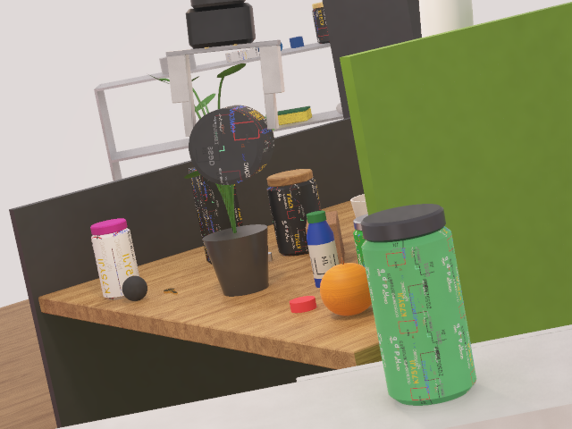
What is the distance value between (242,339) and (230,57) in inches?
89.29

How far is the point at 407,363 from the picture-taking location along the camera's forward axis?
1114 mm

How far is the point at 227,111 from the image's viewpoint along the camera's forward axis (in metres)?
1.71

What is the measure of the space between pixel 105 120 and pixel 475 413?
11.066 ft

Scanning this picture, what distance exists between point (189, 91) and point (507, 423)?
79.7 centimetres

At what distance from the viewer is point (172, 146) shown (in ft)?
14.40

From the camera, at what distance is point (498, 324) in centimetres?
191.9

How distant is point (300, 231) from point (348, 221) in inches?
10.71

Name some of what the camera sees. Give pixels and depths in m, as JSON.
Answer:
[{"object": "ball", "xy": [134, 288], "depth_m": 2.488}, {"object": "jar", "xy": [231, 145], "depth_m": 1.710}]

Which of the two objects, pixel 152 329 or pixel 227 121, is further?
pixel 152 329

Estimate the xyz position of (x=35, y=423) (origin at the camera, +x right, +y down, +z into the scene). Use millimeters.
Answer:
(-821, 683, 4893)

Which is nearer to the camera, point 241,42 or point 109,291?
point 241,42

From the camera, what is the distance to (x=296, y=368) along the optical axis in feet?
9.98

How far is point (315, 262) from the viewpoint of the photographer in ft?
7.67

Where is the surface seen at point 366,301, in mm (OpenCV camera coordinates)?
(114, 123, 2108)

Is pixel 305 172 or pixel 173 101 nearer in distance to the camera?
pixel 173 101

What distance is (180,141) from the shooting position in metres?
4.47

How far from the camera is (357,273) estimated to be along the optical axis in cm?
210.5
